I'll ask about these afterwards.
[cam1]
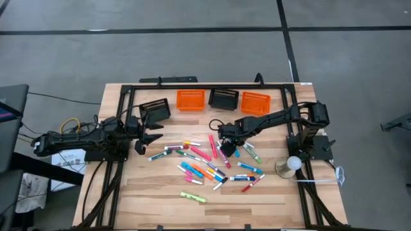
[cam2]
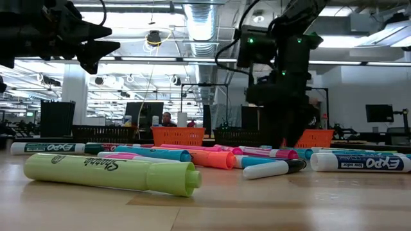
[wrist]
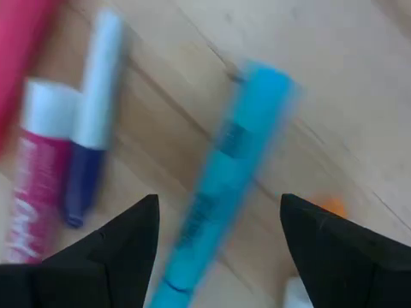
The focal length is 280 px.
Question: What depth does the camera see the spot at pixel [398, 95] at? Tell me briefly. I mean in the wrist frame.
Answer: I'd estimate 0.108 m.

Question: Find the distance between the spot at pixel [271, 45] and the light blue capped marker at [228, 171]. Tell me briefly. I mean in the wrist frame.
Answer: It comes to 0.050 m.

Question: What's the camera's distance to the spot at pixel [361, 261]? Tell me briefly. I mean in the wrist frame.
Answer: 0.064 m, roughly.

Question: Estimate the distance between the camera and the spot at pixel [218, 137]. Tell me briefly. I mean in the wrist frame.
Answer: It's 0.114 m away.

